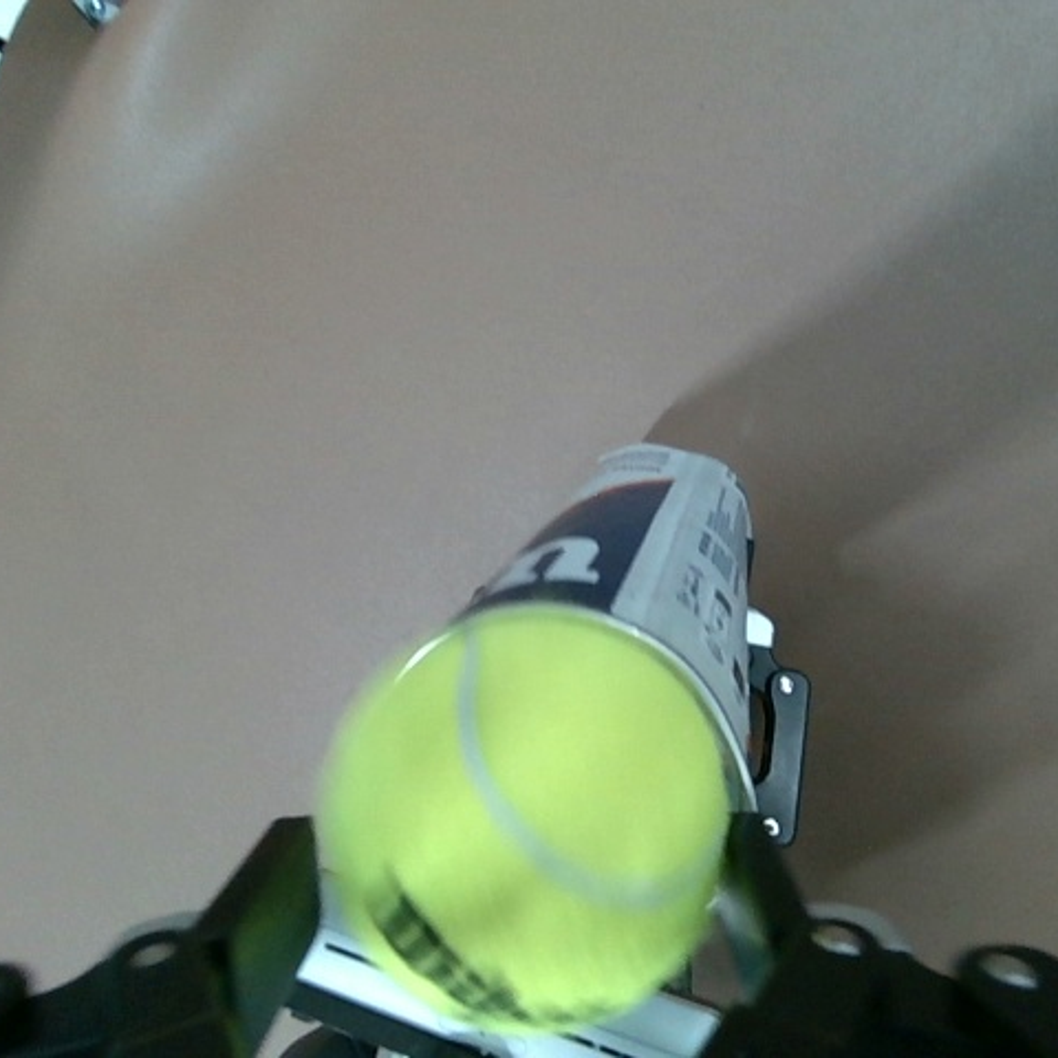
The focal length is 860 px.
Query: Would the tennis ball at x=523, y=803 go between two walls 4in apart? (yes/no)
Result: Yes.
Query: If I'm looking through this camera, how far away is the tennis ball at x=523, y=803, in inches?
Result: 5.1in or so.
